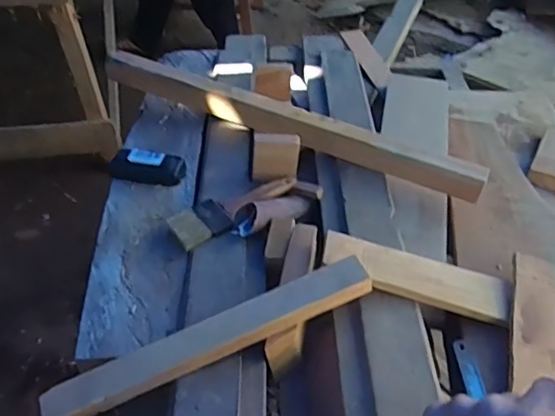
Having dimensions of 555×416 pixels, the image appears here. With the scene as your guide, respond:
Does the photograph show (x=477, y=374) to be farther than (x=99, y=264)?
No

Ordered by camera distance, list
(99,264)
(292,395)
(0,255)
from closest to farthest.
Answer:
(292,395) < (99,264) < (0,255)

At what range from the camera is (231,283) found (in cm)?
64.5

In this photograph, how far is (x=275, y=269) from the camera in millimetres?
652

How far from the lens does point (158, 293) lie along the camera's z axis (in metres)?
0.641

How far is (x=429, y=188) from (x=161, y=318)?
15.63 inches

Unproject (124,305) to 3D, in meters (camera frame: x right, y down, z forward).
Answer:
(-0.177, 0.113, 0.628)

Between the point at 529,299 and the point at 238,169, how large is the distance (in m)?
0.417

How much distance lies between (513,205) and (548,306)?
18.6 cm

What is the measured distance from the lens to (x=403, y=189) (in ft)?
2.558

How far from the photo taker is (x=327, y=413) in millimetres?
551

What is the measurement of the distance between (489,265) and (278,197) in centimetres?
29.1

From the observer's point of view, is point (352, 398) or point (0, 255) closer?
point (352, 398)

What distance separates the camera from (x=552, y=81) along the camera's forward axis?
185.4 centimetres

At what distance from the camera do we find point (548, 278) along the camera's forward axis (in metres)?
0.647

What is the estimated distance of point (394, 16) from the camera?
3.986 ft

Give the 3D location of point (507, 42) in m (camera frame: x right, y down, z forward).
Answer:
(0.836, -0.605, 1.978)

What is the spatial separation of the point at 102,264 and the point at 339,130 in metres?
0.375

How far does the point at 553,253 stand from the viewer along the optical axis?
0.715 metres

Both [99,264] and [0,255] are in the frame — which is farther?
[0,255]

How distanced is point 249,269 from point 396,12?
82.4 centimetres

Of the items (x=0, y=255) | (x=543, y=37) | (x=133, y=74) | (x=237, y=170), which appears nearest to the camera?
(x=237, y=170)

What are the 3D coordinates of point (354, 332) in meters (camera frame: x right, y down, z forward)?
(0.084, 0.136, 0.592)
